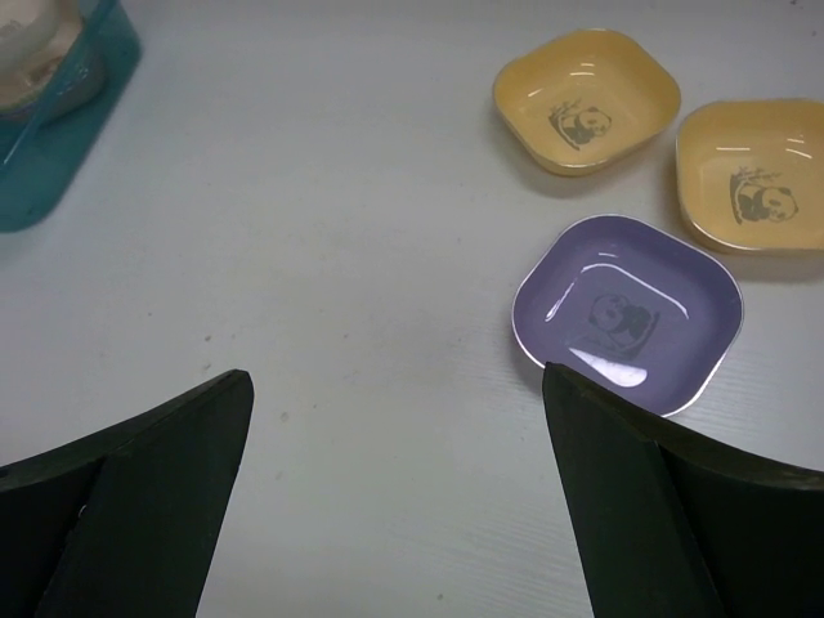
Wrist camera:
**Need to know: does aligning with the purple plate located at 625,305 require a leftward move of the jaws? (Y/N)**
N.

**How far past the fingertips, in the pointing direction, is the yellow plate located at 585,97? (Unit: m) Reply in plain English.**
Looking down the gripper's axis, the fingertips are behind the yellow plate located at 585,97 by 0.388 m.

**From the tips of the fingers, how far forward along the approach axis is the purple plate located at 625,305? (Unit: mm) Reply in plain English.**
For the fingertips to be even with the purple plate located at 625,305, the arm must advance 179 mm.

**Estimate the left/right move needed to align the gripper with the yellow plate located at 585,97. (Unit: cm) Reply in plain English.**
Relative to the jaws, the side-to-side position of the yellow plate located at 585,97 is 17.1 cm to the right.

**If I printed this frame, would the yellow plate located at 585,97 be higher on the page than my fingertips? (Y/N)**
Y.

